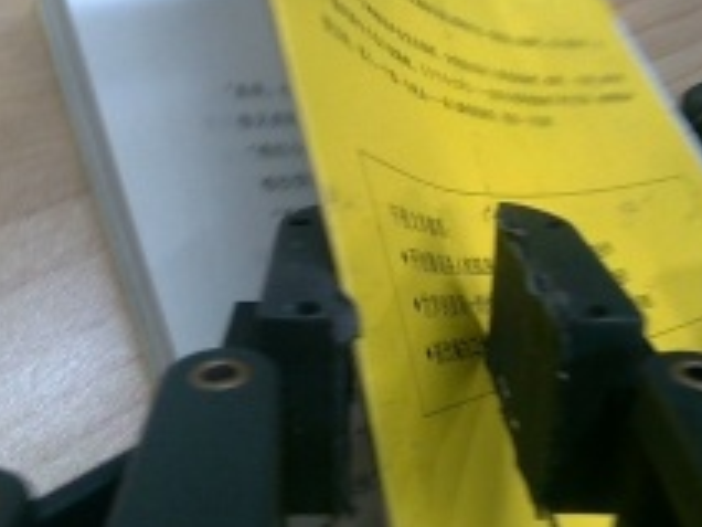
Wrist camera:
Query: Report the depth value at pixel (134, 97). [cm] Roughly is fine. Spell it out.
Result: twelve centimetres
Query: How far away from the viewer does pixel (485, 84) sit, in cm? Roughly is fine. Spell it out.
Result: fifteen centimetres
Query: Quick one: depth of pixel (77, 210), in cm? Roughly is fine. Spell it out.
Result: thirteen centimetres
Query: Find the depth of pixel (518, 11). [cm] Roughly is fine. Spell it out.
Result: eighteen centimetres
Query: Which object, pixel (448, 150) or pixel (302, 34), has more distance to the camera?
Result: pixel (448, 150)
